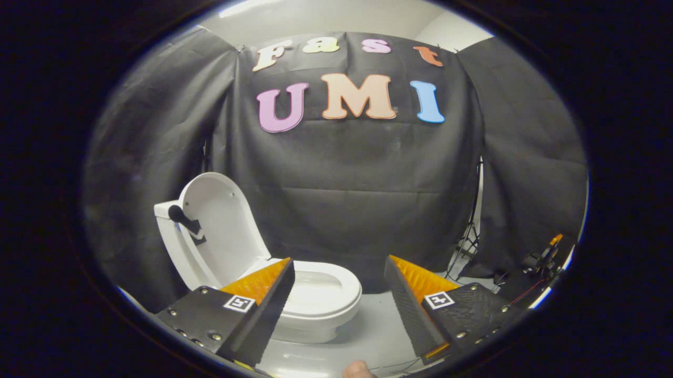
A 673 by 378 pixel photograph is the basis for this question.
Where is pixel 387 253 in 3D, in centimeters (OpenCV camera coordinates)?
(24.0, 33.8, 81.5)

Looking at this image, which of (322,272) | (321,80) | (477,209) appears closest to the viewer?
(322,272)

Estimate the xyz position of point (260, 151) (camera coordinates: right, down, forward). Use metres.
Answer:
(-0.424, -0.269, 0.814)

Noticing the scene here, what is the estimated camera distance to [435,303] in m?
0.063

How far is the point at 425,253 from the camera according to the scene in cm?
83.5

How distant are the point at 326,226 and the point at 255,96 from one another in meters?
0.958

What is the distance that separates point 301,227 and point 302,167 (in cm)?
34.1

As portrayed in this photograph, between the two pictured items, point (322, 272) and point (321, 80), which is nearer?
point (322, 272)

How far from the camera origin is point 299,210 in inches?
32.58

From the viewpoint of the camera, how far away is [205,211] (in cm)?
42.3

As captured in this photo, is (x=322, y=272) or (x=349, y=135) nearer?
(x=322, y=272)

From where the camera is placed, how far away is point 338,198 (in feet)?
2.607

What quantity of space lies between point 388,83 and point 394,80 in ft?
0.184

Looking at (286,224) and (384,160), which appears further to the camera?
(286,224)

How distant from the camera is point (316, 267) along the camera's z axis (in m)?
0.607

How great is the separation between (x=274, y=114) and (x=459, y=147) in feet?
3.261

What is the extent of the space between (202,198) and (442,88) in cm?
126.5

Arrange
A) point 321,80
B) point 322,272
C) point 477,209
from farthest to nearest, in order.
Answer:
point 477,209, point 321,80, point 322,272

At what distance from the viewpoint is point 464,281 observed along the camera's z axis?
2.533ft

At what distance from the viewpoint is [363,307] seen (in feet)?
2.275

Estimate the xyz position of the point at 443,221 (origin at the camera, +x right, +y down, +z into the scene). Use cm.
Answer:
(54.2, 15.5, 78.8)

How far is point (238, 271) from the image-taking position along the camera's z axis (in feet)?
1.638

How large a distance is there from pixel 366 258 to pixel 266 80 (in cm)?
130.7
